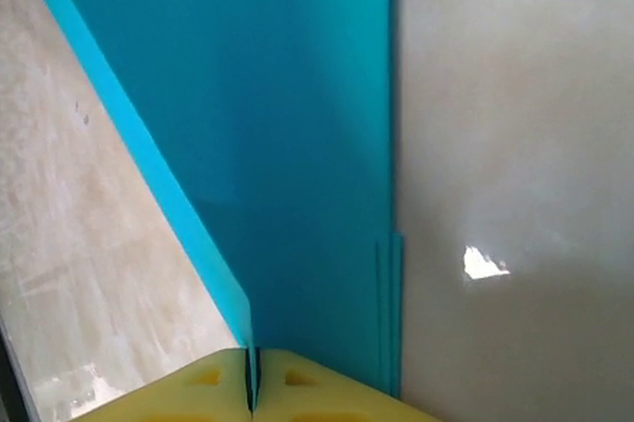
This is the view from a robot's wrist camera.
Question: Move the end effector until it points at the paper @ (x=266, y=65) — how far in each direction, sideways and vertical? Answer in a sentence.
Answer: The move is 0.1cm to the right and 5.1cm up.

